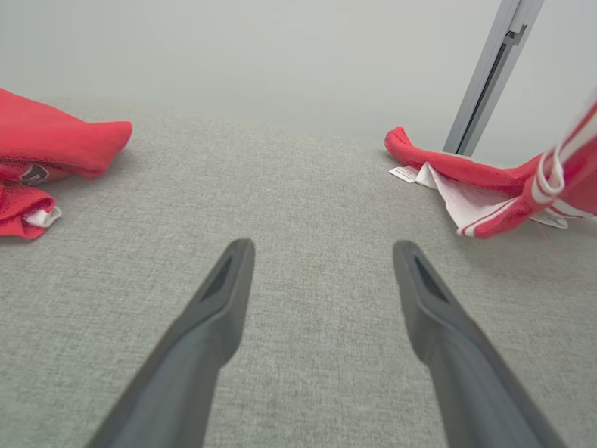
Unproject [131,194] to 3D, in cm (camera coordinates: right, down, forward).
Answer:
(-11.6, -2.1, 27.1)

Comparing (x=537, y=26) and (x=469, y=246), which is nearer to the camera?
(x=469, y=246)

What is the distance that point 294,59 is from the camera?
0.678m

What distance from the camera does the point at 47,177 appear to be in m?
0.263

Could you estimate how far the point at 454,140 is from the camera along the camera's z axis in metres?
0.745

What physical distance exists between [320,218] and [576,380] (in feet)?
0.606

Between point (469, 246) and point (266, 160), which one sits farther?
point (266, 160)

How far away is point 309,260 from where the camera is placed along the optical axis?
235 millimetres

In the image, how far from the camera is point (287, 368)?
0.581 ft

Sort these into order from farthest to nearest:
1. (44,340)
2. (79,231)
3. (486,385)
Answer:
(79,231) → (44,340) → (486,385)

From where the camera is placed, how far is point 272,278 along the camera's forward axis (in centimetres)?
22.0

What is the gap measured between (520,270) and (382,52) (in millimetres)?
526

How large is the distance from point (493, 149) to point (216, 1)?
604 millimetres

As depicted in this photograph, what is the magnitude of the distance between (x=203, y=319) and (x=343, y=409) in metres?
0.114

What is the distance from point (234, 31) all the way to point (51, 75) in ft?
1.286

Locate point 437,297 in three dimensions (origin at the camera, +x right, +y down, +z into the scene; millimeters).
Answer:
(32, 17, 82)

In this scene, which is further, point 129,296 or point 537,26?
point 537,26

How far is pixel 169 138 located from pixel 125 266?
176mm

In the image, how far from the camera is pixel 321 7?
2.037 ft

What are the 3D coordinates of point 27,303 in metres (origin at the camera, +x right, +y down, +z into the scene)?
(-0.132, 0.039, 0.191)

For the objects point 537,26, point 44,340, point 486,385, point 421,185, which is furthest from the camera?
point 537,26

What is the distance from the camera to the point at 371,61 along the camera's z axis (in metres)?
0.663

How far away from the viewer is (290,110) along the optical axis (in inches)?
29.07
